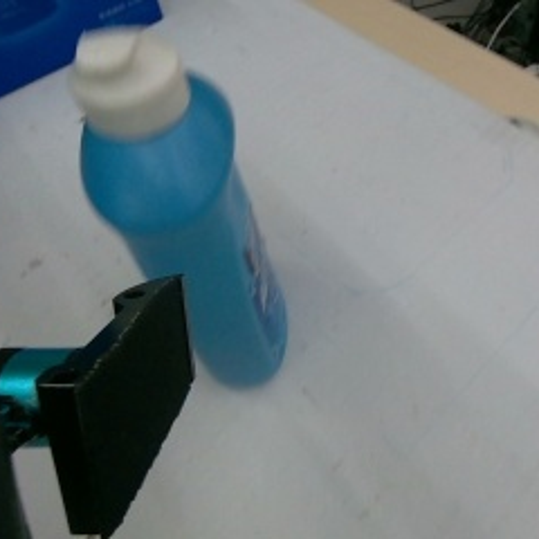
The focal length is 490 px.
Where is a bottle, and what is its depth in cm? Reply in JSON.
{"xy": [165, 187], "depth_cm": 14.9}
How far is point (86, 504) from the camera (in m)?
0.07
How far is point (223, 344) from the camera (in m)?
0.23
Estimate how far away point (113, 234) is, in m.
0.34
